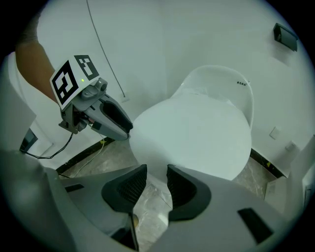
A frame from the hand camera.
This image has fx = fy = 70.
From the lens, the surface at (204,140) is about 143 mm away.
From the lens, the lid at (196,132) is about 157 mm away.
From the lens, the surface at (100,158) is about 578 mm away.
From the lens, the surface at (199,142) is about 142 mm away.
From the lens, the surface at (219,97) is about 317 mm away.
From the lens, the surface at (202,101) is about 254 mm away.
